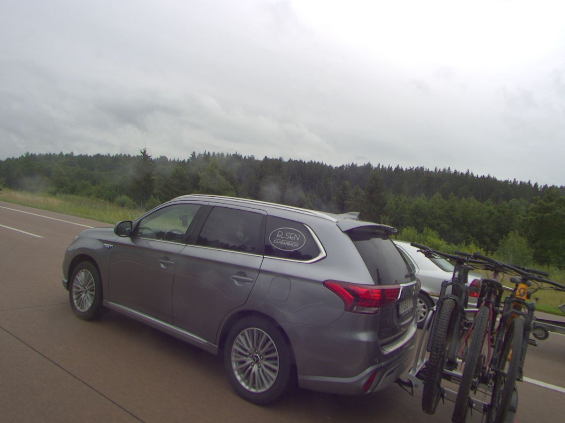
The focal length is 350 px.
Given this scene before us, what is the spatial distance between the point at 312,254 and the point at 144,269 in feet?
6.51

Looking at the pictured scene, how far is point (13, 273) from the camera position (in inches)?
246

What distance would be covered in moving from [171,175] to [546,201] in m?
64.5

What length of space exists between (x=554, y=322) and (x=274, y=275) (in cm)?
534

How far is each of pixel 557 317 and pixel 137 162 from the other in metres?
77.1

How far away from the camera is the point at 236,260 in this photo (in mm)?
3095

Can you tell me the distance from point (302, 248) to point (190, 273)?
3.87 ft

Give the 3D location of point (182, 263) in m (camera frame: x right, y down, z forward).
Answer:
(-0.96, 0.47, 3.36)

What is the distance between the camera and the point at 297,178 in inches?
2377

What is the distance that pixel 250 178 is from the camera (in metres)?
66.3

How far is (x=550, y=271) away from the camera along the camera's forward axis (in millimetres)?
22663

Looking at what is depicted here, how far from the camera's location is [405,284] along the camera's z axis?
228cm

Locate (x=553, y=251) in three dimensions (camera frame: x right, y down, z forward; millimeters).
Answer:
(26948, 3816, 33493)

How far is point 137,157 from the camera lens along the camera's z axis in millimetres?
73740

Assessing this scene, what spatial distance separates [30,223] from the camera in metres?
15.3

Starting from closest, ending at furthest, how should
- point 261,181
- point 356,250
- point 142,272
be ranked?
1. point 356,250
2. point 142,272
3. point 261,181

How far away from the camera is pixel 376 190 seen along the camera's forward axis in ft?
174

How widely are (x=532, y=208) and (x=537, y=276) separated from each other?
17682 mm

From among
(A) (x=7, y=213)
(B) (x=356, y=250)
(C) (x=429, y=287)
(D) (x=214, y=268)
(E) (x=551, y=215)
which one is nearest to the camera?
(C) (x=429, y=287)

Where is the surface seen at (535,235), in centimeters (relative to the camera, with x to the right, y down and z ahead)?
(2599, 237, 3466)

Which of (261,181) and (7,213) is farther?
(261,181)

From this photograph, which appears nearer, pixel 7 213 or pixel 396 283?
pixel 396 283

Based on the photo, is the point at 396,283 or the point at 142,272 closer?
the point at 396,283
